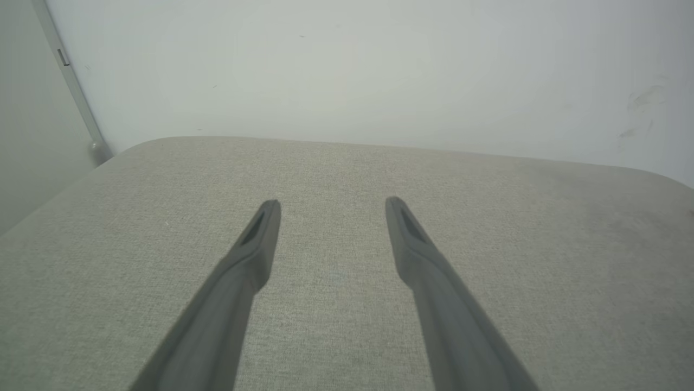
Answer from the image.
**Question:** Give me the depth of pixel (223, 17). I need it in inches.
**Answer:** 22.1 inches

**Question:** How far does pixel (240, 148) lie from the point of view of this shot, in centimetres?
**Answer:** 47.2 centimetres

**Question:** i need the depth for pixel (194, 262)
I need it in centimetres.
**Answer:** 25.0 centimetres

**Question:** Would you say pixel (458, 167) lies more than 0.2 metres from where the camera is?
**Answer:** yes

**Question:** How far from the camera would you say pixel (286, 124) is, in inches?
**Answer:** 27.2 inches

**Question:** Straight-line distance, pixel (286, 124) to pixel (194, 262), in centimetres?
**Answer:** 50.0 centimetres

